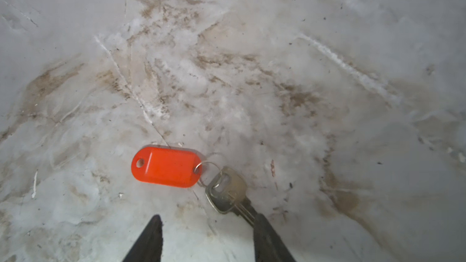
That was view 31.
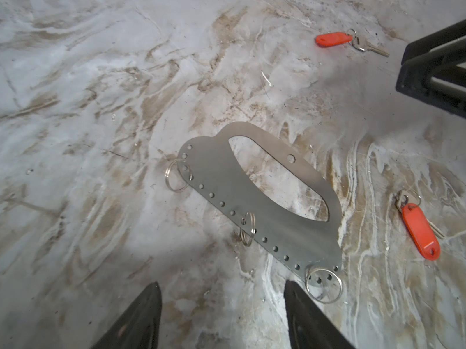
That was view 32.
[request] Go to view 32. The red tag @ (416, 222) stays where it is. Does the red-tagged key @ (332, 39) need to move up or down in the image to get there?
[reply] down
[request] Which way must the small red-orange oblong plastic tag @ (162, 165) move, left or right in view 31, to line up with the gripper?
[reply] right
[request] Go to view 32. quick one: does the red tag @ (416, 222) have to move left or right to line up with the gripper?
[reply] left
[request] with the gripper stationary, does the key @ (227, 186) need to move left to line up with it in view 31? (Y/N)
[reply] Y
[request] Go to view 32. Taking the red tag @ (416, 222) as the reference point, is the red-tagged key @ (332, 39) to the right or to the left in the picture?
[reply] left
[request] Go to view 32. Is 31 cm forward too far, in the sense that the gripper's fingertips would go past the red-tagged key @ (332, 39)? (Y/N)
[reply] Y
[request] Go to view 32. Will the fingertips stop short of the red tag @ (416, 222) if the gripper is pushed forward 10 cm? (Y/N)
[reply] N
